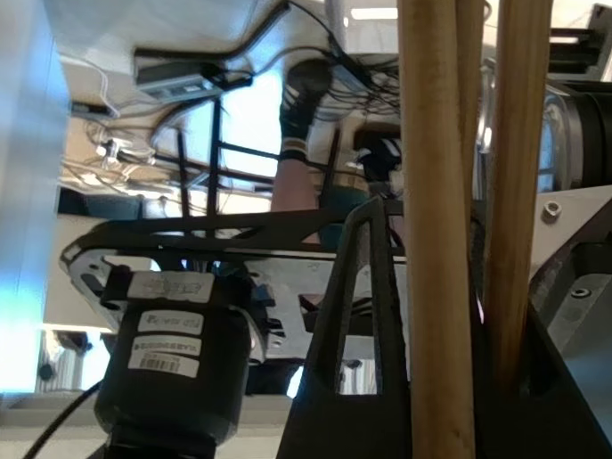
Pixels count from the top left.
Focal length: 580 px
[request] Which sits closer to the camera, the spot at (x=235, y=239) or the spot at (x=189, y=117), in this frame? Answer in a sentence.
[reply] Between the spot at (x=235, y=239) and the spot at (x=189, y=117), the one that comes first in depth is the spot at (x=235, y=239).
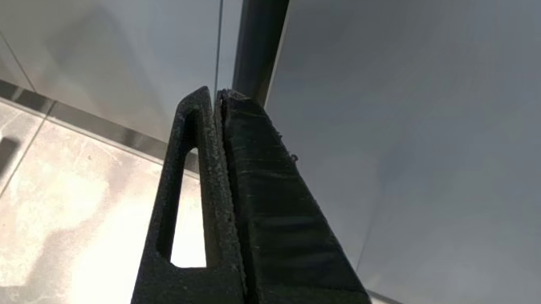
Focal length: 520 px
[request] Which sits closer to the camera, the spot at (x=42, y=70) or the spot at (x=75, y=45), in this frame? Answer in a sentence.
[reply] Between the spot at (x=42, y=70) and the spot at (x=75, y=45), the one that comes first in depth is the spot at (x=75, y=45).
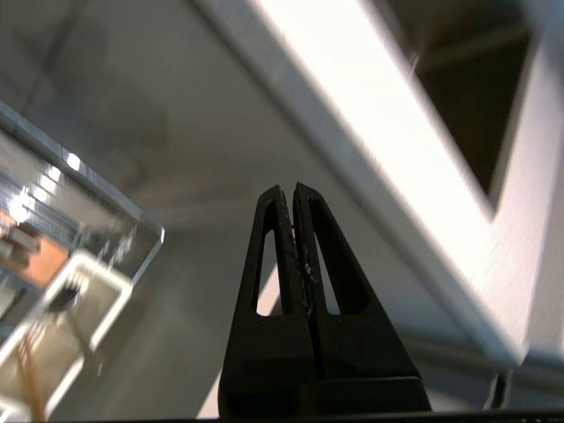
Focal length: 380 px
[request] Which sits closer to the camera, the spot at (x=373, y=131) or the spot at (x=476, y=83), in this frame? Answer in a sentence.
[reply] Between the spot at (x=373, y=131) and the spot at (x=476, y=83), the one that comes first in depth is the spot at (x=373, y=131).
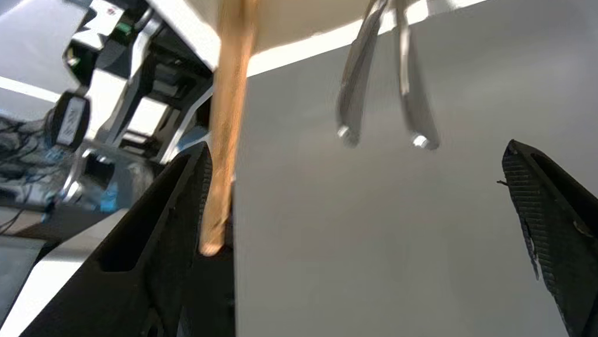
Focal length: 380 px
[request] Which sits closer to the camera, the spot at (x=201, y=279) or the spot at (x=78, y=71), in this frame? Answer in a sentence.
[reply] Between the spot at (x=201, y=279) and the spot at (x=78, y=71), the one that comes first in depth is the spot at (x=201, y=279).
